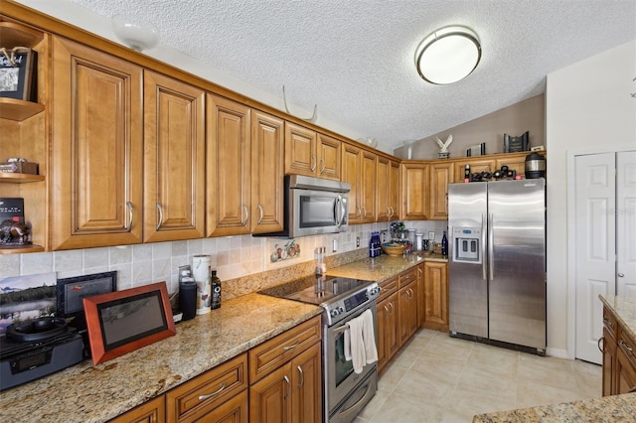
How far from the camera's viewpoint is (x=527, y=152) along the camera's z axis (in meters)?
3.71

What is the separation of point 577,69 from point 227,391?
4.34m

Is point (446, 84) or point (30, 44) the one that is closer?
point (30, 44)

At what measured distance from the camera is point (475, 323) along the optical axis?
3.67 metres

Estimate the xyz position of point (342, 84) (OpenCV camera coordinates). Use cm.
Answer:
(22, -115, 283)

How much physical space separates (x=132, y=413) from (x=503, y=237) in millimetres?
3643

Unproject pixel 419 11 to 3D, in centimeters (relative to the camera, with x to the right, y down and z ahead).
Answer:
(71, -139, 216)

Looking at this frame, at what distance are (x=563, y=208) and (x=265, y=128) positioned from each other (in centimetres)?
328

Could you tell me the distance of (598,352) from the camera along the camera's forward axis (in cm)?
317

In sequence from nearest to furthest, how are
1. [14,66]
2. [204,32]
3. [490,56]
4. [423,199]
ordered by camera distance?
[14,66] → [204,32] → [490,56] → [423,199]

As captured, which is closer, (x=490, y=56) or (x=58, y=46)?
(x=58, y=46)

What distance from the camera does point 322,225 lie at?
2545mm

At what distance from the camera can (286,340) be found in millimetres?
1763

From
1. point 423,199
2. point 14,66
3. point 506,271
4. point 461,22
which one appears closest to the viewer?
point 14,66

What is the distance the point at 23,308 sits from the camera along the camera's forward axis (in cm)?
134

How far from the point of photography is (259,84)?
8.24ft

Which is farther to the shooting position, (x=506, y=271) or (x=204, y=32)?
(x=506, y=271)

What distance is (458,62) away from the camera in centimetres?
276

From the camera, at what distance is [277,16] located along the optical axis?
73.9 inches

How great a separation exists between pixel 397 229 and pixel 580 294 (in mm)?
2195

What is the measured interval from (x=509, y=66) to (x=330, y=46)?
2034 mm

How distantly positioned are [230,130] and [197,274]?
2.95 ft

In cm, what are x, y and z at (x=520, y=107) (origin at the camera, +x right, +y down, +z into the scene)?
(261, -134, 402)
